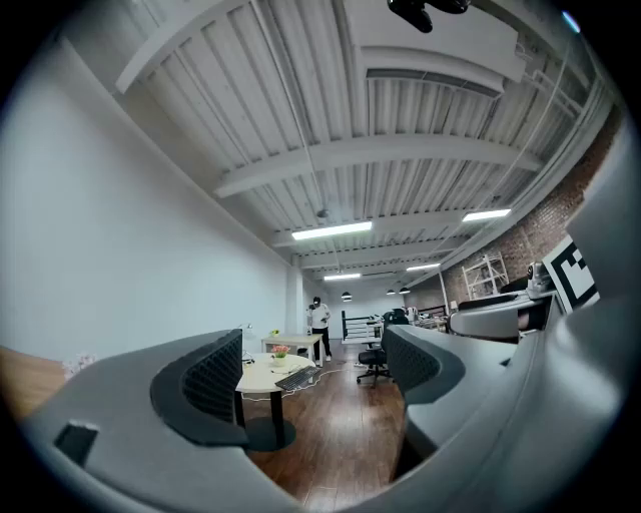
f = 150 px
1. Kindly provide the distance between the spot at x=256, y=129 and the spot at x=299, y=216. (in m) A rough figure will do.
1.70
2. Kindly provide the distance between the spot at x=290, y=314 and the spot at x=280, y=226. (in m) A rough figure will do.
2.35
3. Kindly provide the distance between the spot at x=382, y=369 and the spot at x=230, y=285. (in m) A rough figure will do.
3.02
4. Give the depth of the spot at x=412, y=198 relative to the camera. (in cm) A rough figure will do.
239
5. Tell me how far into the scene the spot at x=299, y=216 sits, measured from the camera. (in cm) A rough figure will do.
284
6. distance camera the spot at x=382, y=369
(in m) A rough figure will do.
2.30
